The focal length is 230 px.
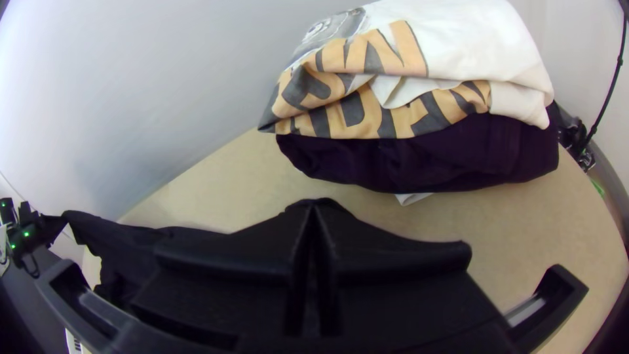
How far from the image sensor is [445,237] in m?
0.181

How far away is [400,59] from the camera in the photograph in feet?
0.479

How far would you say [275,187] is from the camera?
11.81 inches

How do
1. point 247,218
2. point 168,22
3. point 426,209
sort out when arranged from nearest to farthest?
1. point 426,209
2. point 247,218
3. point 168,22

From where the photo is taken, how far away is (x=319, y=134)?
20.3 cm

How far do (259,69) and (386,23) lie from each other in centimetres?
34.9

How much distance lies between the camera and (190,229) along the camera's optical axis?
27.9cm

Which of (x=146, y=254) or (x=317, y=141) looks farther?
(x=146, y=254)

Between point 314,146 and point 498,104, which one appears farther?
point 314,146

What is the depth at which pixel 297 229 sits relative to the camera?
6.5 cm

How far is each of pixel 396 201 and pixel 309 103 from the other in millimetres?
139

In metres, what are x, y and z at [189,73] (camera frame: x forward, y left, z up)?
(0.406, 0.267, 0.163)

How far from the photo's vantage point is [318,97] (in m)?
0.177

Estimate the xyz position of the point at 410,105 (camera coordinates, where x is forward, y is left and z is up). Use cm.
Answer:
(17.9, -8.2, 3.8)

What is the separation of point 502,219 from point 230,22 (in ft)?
1.730

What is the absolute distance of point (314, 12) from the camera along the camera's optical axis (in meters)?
0.413

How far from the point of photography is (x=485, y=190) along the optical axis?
0.189 m

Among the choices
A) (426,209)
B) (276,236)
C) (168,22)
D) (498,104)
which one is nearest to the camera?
(276,236)

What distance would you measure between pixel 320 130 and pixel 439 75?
0.113 m

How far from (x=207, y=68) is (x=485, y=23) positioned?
477mm

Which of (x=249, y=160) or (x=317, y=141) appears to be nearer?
(x=317, y=141)

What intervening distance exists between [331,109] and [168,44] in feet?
1.271

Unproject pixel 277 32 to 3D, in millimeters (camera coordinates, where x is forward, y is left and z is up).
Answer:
(419, 78, 245)
